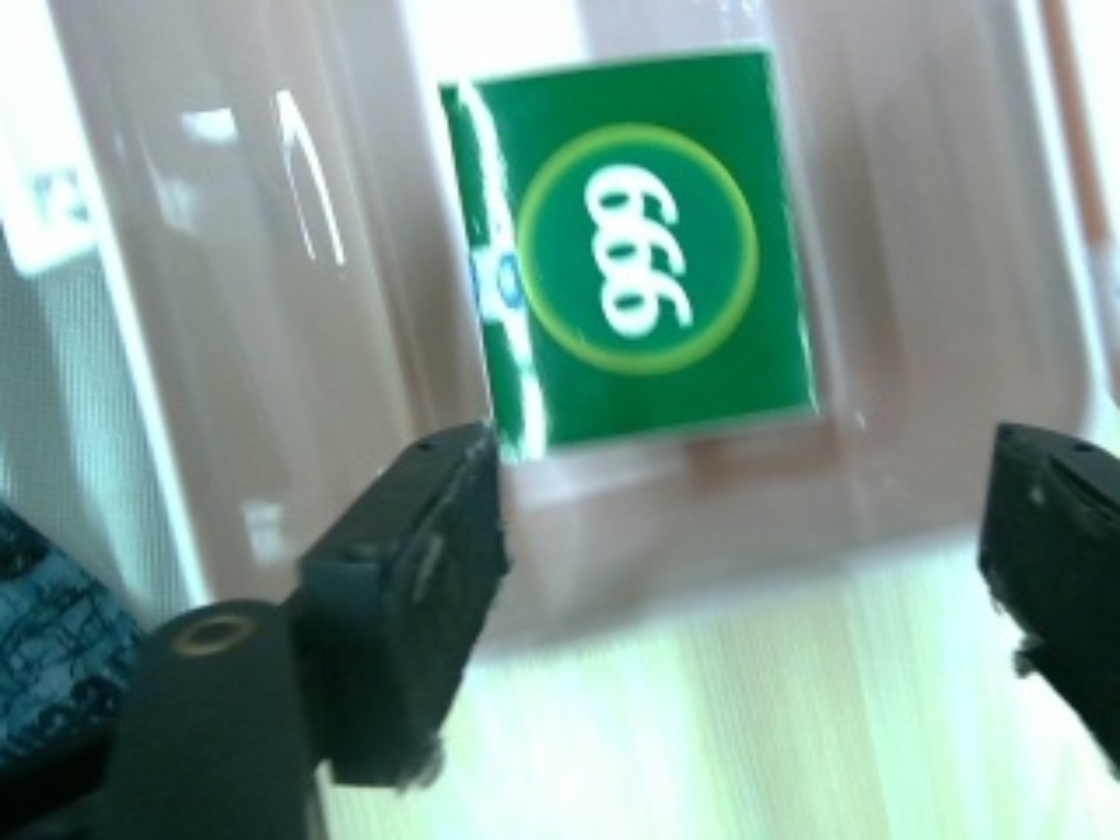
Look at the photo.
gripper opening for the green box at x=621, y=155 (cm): 6.3
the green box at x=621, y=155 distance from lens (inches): 5.9
